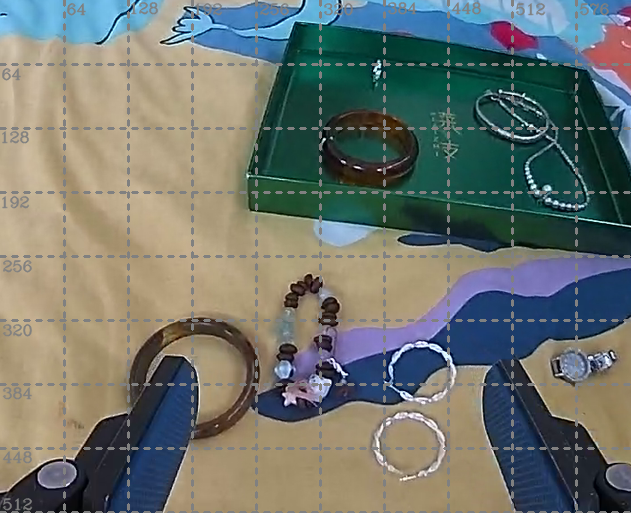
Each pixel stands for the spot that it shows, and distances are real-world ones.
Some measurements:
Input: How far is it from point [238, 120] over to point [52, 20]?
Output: 12.3in.
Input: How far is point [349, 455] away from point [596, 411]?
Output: 6.2in.
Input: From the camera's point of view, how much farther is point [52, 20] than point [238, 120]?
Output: 4.1in.
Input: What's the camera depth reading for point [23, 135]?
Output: 16.7in.
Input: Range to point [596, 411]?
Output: 11.9in.
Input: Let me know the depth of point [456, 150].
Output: 17.4in.
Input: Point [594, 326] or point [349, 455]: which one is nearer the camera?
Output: Point [349, 455].
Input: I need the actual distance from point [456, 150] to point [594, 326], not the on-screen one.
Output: 7.2in.
